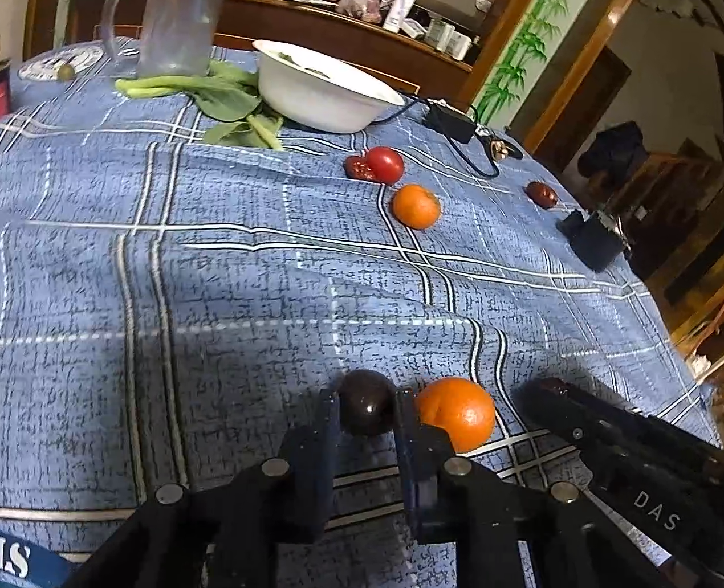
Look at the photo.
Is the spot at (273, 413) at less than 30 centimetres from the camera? yes
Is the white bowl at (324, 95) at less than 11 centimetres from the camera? no
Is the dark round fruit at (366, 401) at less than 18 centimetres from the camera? yes
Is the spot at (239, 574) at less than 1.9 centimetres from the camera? no
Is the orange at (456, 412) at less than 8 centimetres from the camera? no
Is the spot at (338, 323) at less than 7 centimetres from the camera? no
